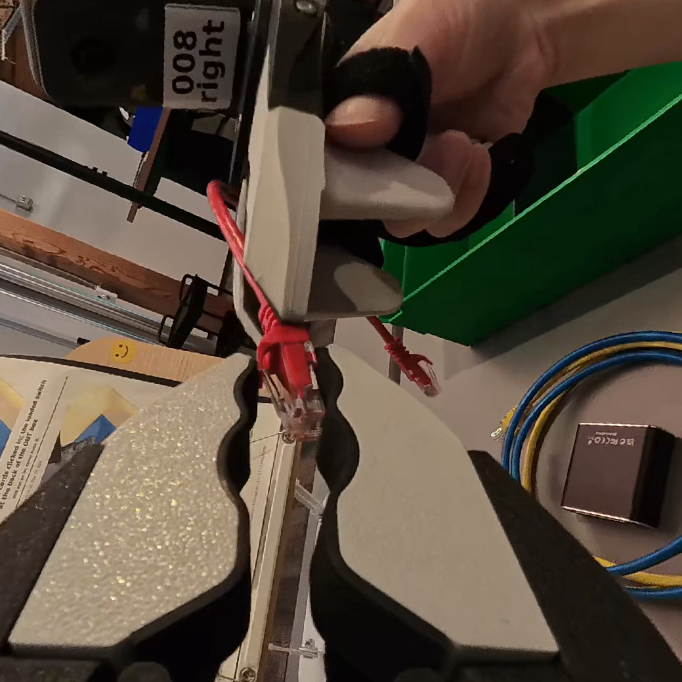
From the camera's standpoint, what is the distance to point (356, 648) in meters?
0.068

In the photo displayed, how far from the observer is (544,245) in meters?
0.391

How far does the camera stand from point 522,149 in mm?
217

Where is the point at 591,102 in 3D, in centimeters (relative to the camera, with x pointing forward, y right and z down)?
(51.2, 21.4, -20.4)

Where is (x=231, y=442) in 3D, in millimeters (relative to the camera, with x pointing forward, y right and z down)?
(93, -20, 19)

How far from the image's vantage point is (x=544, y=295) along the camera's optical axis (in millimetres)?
446

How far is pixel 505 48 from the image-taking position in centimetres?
22.1

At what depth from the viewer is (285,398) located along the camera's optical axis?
12.7 centimetres

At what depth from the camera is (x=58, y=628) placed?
0.190ft

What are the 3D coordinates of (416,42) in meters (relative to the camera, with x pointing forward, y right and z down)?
(0.200, 0.025, -0.102)

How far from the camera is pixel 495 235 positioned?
0.381m

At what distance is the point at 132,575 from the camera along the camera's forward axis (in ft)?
0.215
